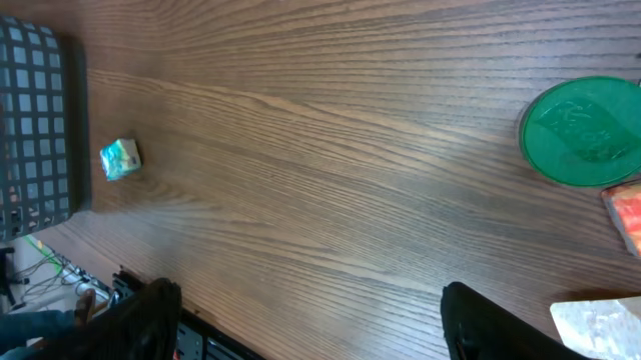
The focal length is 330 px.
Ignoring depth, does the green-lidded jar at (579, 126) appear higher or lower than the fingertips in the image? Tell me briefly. In the image, the green-lidded jar at (579, 126) appears higher than the fingertips.
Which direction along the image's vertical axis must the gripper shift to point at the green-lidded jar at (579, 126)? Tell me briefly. That's a move up.
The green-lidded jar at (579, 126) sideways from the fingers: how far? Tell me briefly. Around 15.4 centimetres right.
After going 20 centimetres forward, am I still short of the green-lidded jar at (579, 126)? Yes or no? no
